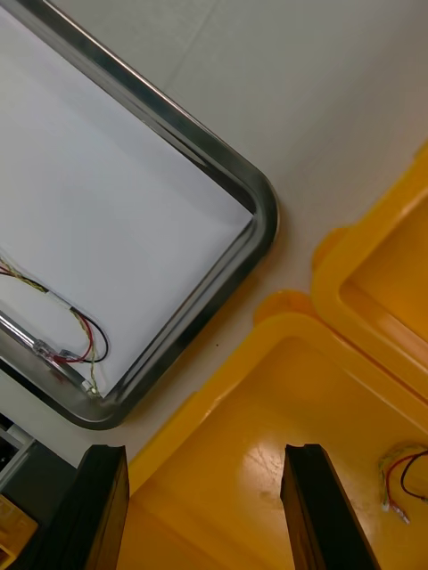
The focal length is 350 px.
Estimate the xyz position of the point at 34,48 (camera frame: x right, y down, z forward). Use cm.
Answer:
(-12.1, -16.6, 24.5)

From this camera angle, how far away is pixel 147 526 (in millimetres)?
350

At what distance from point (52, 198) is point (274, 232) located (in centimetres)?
17.6

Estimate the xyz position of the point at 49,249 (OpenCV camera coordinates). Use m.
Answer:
(-0.129, -0.029, 0.289)

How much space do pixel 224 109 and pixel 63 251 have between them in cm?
16.6

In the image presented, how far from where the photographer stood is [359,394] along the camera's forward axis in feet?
0.905

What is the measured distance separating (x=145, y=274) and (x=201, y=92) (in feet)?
0.450

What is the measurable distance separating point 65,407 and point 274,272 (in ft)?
0.688

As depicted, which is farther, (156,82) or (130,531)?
(130,531)

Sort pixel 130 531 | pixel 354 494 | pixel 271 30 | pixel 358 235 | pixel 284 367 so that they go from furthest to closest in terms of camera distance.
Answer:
pixel 130 531 → pixel 354 494 → pixel 284 367 → pixel 271 30 → pixel 358 235

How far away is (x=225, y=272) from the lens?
243 mm

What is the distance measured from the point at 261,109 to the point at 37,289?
23.0cm

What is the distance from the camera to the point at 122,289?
288 mm

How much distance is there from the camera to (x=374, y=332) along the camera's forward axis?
0.194 m

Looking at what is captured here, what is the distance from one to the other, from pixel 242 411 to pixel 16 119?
0.961 ft

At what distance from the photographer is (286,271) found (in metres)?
0.261

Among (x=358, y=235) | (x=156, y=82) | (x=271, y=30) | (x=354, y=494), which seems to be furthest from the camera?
(x=354, y=494)

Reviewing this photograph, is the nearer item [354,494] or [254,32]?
[254,32]

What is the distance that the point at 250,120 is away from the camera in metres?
0.235

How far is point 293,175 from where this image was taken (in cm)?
24.0

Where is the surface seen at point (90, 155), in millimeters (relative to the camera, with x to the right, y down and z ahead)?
(-86, -96, 259)

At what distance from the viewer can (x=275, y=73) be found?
0.735 ft

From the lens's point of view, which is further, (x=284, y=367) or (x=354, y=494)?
(x=354, y=494)
